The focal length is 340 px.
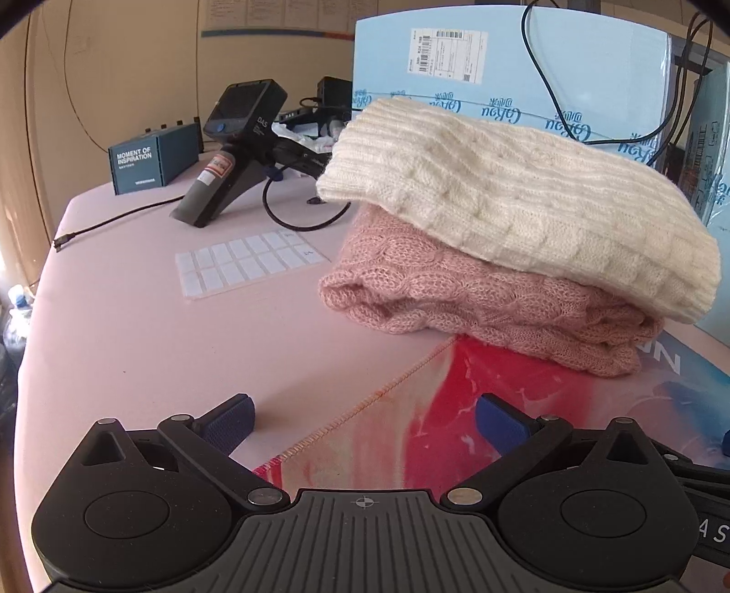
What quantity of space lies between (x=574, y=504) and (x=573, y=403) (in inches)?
5.12

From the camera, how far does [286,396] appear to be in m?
0.161

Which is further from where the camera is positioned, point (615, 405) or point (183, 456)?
point (615, 405)

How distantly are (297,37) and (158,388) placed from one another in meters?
2.135

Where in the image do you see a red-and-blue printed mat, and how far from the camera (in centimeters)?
(456, 411), 15.7 centimeters

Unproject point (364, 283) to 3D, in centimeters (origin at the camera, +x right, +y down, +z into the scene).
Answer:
(-0.1, -1.6, 17.5)

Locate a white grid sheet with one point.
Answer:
(247, 265)

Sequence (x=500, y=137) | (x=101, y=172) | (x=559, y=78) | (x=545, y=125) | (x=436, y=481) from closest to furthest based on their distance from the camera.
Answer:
1. (x=436, y=481)
2. (x=500, y=137)
3. (x=559, y=78)
4. (x=545, y=125)
5. (x=101, y=172)

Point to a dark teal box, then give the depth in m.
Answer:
[151, 160], 0.455 m

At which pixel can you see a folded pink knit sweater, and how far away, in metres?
[479, 301], 0.157 metres

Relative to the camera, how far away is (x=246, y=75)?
143.7cm

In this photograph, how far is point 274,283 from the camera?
0.243 meters

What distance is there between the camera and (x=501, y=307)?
15.8cm

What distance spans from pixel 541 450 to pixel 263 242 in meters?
0.283

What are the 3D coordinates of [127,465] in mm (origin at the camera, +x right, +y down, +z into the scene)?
(-57, 36, 60)

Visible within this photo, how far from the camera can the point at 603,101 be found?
227 mm

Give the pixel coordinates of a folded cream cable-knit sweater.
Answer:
(516, 201)

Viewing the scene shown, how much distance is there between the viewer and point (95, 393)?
149 millimetres

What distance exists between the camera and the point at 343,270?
0.593 ft

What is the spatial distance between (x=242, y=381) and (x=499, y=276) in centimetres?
14.1

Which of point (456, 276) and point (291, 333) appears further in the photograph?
point (291, 333)

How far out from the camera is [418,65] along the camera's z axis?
0.381 metres
